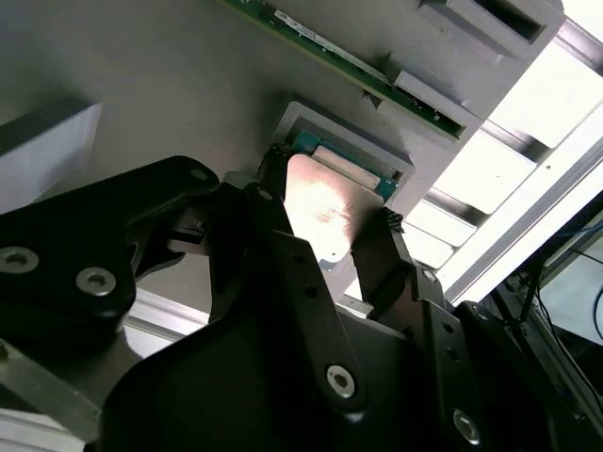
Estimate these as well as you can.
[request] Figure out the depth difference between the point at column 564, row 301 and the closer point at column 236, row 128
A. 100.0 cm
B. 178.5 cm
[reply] A
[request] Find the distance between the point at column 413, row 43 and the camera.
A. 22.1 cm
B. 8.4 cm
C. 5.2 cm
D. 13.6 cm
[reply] D
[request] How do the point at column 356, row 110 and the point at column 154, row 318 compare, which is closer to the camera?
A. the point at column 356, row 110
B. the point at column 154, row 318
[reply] A
